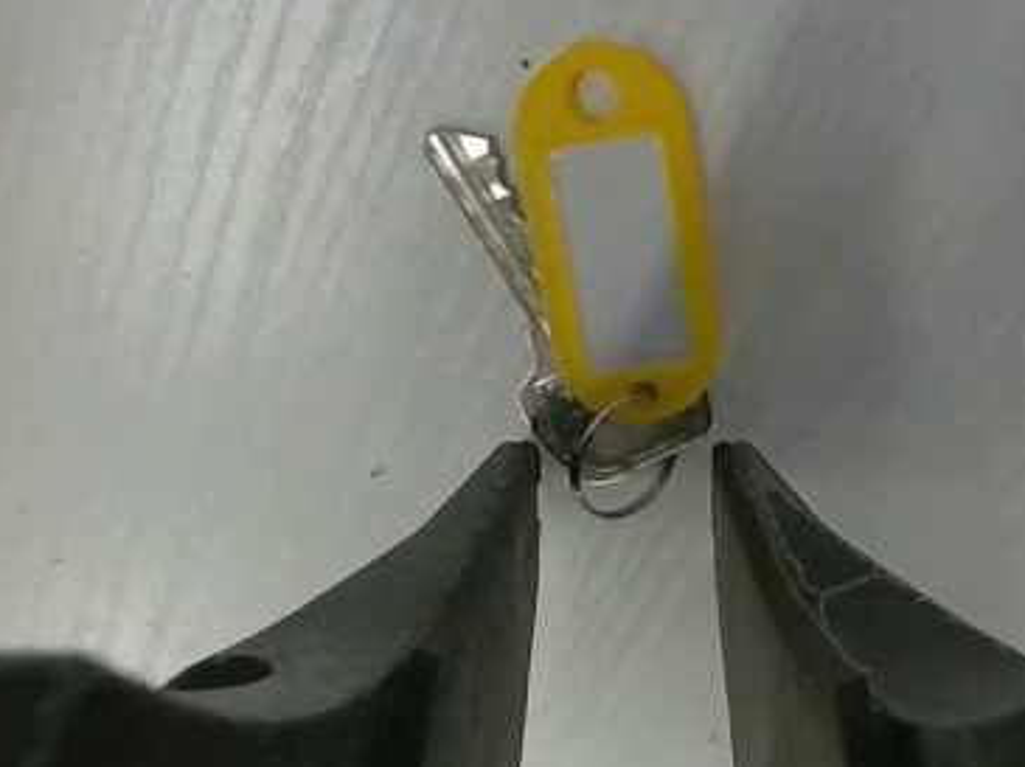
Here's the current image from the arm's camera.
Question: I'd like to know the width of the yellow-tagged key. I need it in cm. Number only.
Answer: 2.2

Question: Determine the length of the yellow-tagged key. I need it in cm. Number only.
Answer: 5.0

